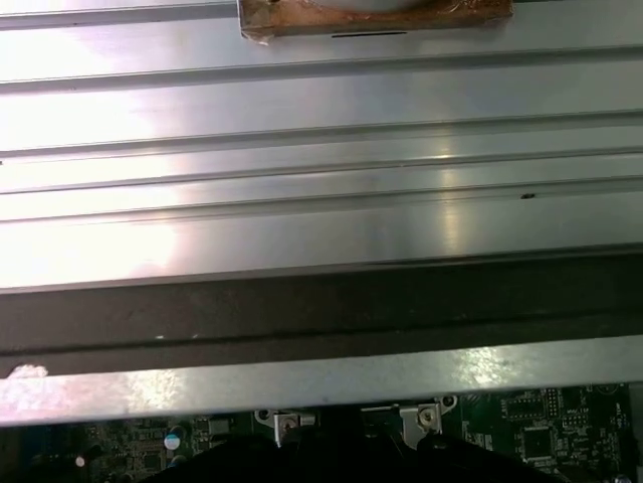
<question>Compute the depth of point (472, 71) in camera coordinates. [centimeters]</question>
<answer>About 23.7 cm.</answer>
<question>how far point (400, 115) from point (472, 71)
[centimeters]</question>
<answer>I get 5.1 cm.</answer>
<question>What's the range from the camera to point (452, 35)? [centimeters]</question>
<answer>Approximately 23.7 cm.</answer>
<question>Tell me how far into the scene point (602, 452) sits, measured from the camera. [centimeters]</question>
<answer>Around 20.4 cm.</answer>
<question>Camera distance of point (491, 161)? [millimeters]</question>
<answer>243 mm from the camera.</answer>
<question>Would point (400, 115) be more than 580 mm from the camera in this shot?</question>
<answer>no</answer>
